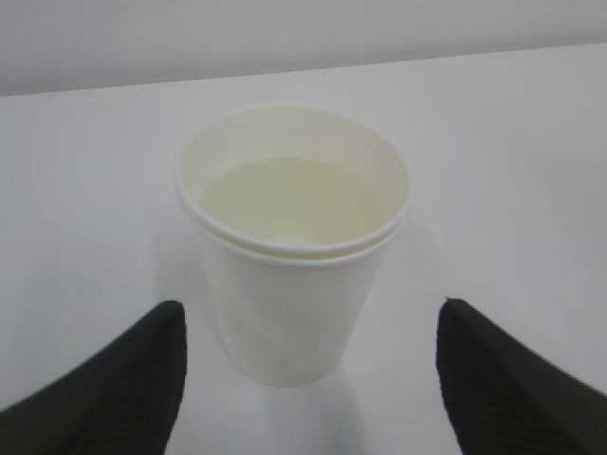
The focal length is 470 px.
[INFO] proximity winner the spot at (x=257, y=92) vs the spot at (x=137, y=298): spot at (x=137, y=298)
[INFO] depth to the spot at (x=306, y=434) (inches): 7
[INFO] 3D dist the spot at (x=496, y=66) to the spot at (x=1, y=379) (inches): 17
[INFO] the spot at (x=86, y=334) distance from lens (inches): 8
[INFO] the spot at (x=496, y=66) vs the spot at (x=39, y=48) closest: spot at (x=39, y=48)
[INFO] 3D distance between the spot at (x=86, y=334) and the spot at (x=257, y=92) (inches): 9
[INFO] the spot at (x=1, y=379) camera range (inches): 7
